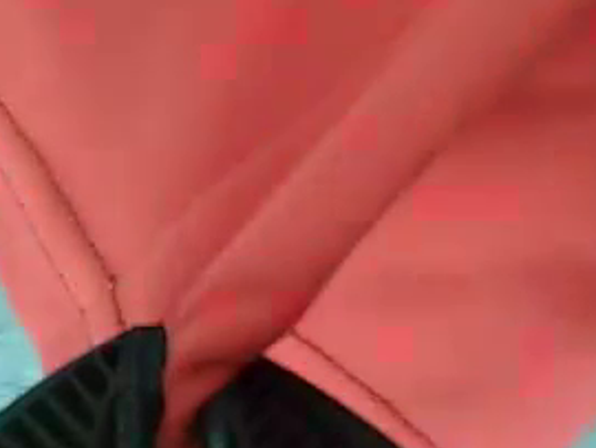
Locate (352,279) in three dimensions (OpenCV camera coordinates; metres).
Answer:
(0.009, 0.009, 0.168)

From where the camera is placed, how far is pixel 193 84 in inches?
6.33

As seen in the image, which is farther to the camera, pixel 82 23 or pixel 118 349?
pixel 82 23

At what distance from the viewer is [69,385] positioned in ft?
0.382

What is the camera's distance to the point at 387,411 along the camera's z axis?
17.2 centimetres

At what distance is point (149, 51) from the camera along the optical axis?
0.161 m

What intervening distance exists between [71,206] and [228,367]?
0.055 meters

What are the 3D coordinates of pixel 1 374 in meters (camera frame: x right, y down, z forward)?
(-0.061, 0.031, 0.203)

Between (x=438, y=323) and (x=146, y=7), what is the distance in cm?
7.1

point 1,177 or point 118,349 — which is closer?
point 118,349

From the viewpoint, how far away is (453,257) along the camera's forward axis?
0.538ft

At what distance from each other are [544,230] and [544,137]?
15mm

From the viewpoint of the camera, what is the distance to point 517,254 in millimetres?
162

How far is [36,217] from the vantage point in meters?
0.172

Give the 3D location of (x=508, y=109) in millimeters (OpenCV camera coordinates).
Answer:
(33, -18, 156)

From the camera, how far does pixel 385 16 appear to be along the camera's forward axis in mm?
154

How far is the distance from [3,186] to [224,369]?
0.065 metres

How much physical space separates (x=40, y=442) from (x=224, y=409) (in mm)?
24

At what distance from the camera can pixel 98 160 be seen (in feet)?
0.550

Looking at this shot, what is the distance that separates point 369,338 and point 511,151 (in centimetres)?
3.9
